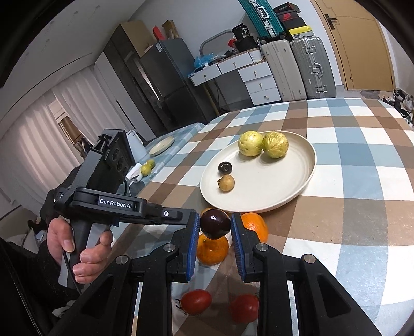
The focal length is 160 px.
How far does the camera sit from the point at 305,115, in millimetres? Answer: 344 millimetres
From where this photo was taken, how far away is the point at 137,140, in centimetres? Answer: 108 centimetres
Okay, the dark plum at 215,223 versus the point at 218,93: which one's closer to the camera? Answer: the dark plum at 215,223
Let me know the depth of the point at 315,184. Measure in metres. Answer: 0.19 metres
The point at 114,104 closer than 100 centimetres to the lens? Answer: no
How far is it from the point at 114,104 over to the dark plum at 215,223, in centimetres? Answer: 387 centimetres
